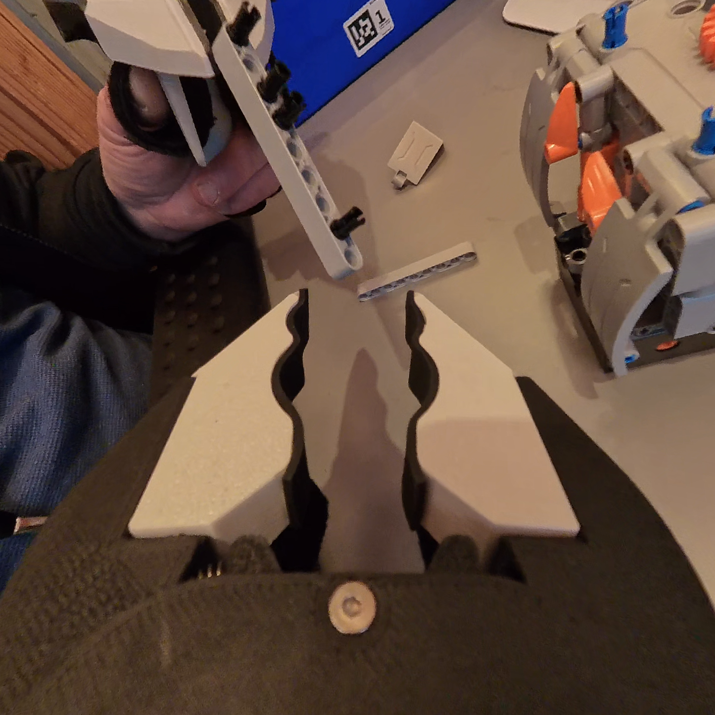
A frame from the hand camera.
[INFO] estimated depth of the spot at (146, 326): 0.39 metres
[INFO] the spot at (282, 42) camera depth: 0.31 metres
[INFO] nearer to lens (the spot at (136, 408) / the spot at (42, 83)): The spot at (136, 408)
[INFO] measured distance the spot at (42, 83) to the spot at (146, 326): 0.43 metres
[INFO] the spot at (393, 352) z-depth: 0.21 metres
